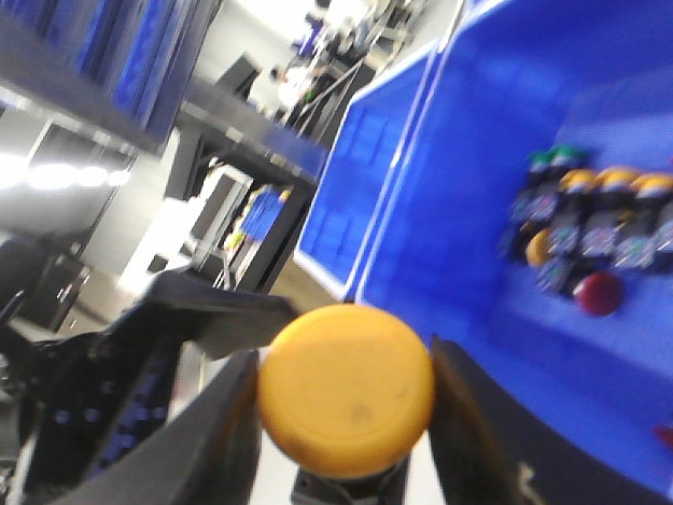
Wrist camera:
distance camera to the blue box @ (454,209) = 60 centimeters.
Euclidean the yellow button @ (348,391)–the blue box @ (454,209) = 52 centimeters.
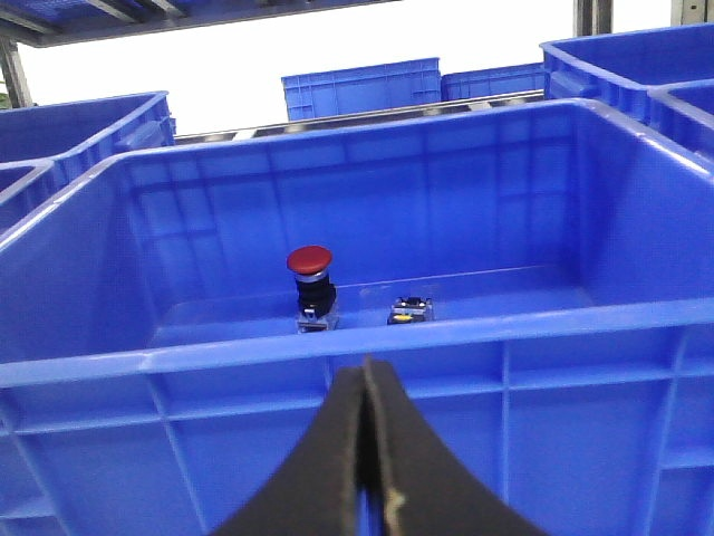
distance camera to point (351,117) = 109 centimeters.
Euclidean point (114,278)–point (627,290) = 40 centimeters.
